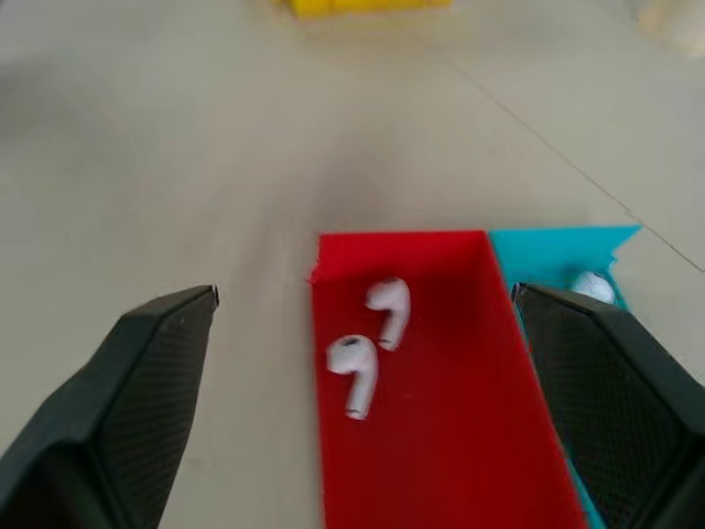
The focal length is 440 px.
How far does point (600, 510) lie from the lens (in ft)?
0.228

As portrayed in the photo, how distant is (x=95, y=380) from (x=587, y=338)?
0.077m

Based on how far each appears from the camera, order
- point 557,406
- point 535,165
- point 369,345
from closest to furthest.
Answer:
point 557,406
point 369,345
point 535,165

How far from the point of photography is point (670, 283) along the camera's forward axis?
264 mm

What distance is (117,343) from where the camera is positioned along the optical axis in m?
0.067

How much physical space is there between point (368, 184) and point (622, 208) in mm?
179

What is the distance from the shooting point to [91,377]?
0.061 meters

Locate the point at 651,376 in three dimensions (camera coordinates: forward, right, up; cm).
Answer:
(6.1, 4.3, -1.6)

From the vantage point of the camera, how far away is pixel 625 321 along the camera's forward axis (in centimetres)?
7.1

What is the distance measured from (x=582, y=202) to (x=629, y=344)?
27.4cm

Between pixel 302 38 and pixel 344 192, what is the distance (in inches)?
8.45

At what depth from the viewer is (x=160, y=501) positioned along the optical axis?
2.82 inches

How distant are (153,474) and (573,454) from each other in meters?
0.072

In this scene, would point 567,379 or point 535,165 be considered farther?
point 535,165

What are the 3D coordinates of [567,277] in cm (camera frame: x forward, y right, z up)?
(27.4, 13.9, -0.8)

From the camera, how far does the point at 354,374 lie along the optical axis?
0.728ft

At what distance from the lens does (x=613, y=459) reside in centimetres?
6.9

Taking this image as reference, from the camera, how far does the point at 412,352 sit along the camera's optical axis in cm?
23.3

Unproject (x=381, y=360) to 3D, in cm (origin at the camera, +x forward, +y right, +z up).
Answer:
(23.0, 1.8, -5.1)

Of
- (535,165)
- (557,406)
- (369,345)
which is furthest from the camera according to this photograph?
(535,165)

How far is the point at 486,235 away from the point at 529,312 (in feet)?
0.459

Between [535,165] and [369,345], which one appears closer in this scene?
[369,345]

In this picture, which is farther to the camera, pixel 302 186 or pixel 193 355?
pixel 302 186
